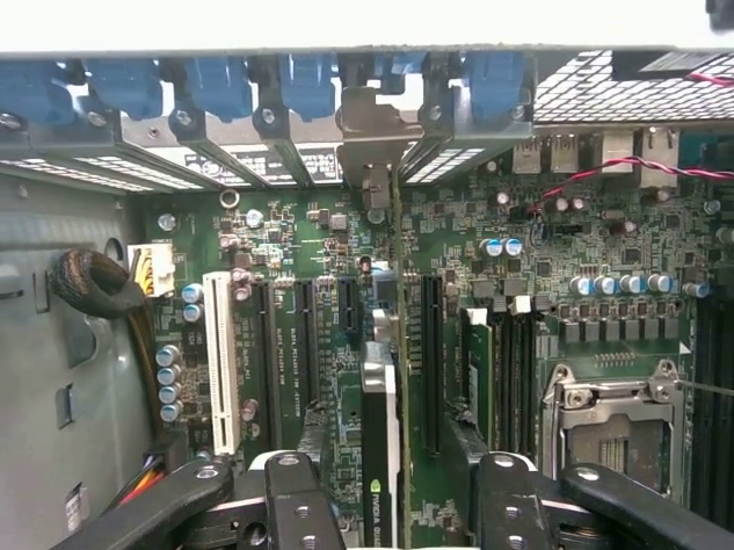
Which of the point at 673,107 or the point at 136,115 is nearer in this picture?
the point at 136,115

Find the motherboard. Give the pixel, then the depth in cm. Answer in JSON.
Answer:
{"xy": [598, 229], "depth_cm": 22.7}

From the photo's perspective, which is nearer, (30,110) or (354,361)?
(30,110)

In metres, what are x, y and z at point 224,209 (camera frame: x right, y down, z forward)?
(-0.068, -0.031, 0.218)

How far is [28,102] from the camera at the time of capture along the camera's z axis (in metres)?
0.098

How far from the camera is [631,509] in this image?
8.1cm

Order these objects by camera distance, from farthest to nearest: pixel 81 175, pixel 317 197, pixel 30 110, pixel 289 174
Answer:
pixel 317 197 > pixel 289 174 > pixel 81 175 > pixel 30 110

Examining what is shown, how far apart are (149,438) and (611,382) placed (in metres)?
0.236

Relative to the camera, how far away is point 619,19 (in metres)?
0.073

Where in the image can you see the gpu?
[380,427]

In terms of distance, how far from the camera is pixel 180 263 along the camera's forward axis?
0.218 metres

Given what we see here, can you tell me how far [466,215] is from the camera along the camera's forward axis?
22.4 centimetres

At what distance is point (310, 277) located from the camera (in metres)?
0.222

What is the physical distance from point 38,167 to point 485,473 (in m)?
0.149

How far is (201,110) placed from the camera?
0.109 metres

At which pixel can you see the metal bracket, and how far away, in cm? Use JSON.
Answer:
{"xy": [373, 143], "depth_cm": 11.6}

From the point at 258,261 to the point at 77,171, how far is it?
9.3 cm

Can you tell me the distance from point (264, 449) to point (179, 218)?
0.396 ft

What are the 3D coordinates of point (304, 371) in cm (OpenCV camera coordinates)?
(-3.1, 4.8, 22.5)

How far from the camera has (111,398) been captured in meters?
0.193
